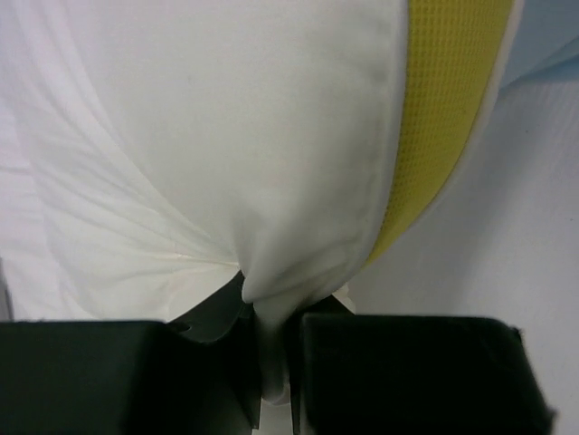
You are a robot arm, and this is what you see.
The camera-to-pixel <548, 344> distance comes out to 0.222 m.
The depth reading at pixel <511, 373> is 0.030 m.
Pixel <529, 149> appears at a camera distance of 0.196 m.
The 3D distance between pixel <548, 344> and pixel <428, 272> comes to 0.086 m.
